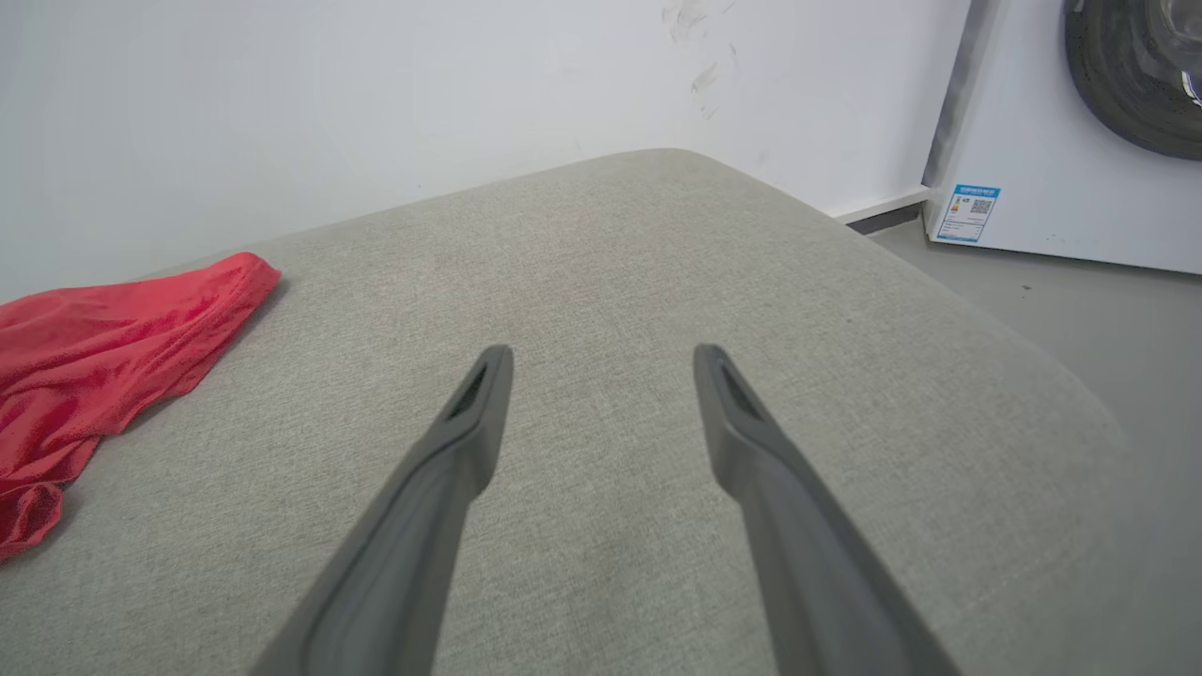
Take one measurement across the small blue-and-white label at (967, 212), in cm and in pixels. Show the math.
Actual size ≈ 9.6 cm
Edge pixels: (957, 240), (978, 187)
Size in the image = √((978 − 957)² + (240 − 187)²) = 57 px
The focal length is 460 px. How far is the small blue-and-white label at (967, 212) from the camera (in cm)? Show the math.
Distance from the camera = focal length × actual size ÷ size in the image = 460 × 9.6 ÷ 57 = 77.5 cm
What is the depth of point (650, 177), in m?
0.44
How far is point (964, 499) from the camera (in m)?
0.19
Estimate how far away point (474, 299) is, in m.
0.29
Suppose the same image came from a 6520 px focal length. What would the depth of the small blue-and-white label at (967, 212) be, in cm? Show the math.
Distance from the camera = focal length × actual size ÷ size in the image = 6520 × 9.6 ÷ 57 = 1098.1 cm
